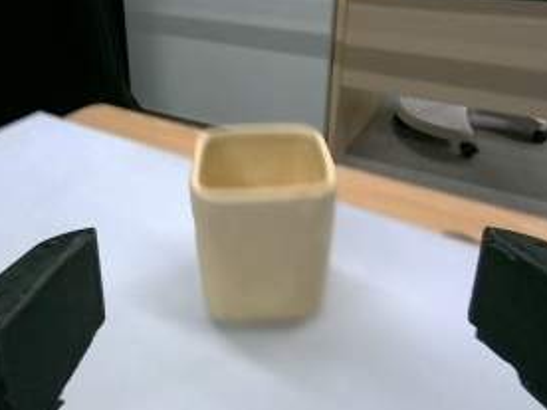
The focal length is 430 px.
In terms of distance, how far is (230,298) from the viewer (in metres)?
0.265

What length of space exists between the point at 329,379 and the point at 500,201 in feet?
4.755

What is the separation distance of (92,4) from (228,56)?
0.480m

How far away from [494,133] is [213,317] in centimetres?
191.0

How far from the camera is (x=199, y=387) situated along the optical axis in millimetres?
252

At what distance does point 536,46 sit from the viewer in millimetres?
1166

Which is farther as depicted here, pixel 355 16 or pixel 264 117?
pixel 264 117

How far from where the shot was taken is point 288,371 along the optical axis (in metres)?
0.262

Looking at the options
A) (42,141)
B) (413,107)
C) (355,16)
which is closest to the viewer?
(42,141)

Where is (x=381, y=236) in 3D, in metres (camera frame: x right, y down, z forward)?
(0.090, 0.027, 0.368)

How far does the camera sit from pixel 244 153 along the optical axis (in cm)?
29.1

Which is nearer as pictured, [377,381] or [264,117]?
[377,381]

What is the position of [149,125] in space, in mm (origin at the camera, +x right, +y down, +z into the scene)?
(-171, -109, 587)

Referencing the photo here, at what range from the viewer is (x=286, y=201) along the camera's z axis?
0.738 ft

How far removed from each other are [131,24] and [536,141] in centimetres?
169.3

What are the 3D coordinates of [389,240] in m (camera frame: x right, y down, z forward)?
(0.096, 0.030, 0.363)

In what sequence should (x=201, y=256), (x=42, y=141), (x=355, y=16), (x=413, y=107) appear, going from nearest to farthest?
(x=201, y=256) < (x=42, y=141) < (x=355, y=16) < (x=413, y=107)

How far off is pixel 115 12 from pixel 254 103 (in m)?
0.558

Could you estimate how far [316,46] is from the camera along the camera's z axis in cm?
141.4

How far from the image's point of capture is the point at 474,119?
1873 mm

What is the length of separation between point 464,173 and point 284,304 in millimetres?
1557

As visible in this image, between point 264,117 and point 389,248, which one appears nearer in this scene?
point 389,248

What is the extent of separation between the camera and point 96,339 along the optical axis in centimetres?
27.9
